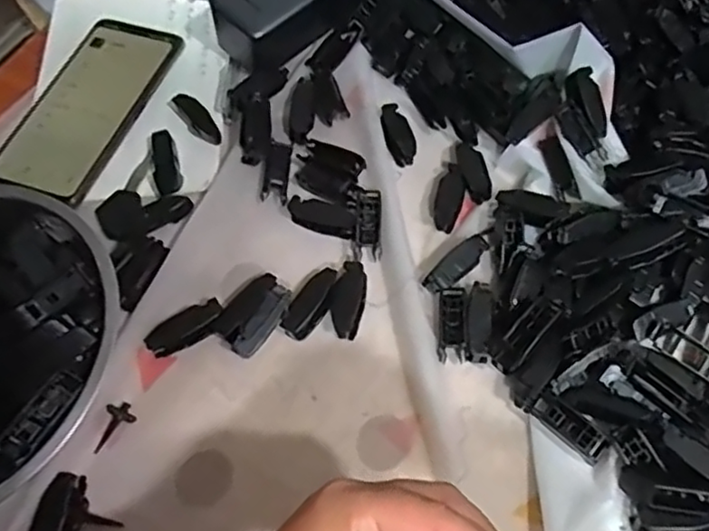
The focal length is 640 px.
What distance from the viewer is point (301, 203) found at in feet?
1.460

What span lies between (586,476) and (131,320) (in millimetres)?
292

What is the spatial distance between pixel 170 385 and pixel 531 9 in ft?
1.261

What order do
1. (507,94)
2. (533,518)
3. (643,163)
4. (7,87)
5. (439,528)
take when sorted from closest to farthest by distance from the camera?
(439,528) < (533,518) < (643,163) < (507,94) < (7,87)

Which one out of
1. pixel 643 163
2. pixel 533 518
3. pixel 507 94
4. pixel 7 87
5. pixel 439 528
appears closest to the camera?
pixel 439 528

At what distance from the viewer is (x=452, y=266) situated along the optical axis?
40.8cm

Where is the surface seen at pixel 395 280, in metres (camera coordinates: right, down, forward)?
(0.027, 0.010, 0.417)

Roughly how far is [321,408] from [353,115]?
0.219 metres

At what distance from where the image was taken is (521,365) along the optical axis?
1.220 ft

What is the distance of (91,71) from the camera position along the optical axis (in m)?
0.512

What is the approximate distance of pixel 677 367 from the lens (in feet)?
1.183

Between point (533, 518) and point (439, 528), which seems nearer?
point (439, 528)

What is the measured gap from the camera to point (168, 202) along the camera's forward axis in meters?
0.461

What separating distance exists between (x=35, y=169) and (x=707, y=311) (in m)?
0.463

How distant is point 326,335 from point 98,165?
0.212 meters

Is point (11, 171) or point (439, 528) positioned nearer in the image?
point (439, 528)

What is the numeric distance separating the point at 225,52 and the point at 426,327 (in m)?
0.280

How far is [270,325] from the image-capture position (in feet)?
1.335

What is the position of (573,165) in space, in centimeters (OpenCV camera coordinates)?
(14.7, -6.7, 41.8)

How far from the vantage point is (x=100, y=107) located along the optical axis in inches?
19.38

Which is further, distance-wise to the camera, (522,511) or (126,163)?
(126,163)

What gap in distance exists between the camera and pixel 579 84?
415 mm

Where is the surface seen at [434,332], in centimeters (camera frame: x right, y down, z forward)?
(5.0, 4.2, 39.6)
